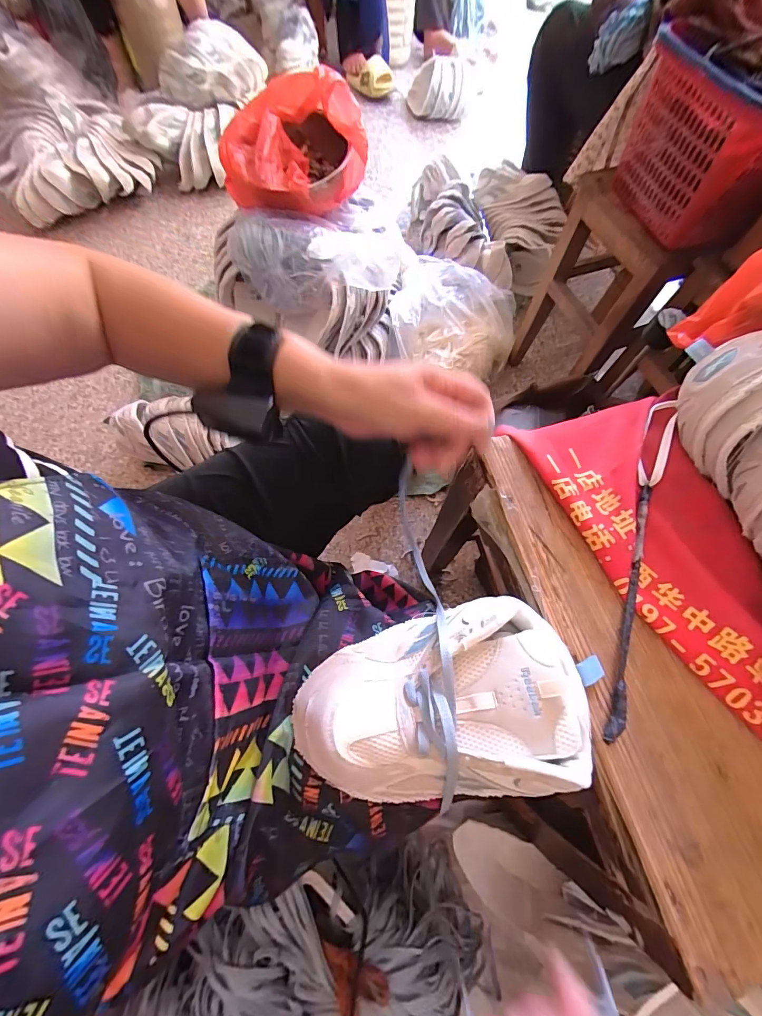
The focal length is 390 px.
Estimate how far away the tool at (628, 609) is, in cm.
33.2
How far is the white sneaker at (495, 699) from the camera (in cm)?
30.4
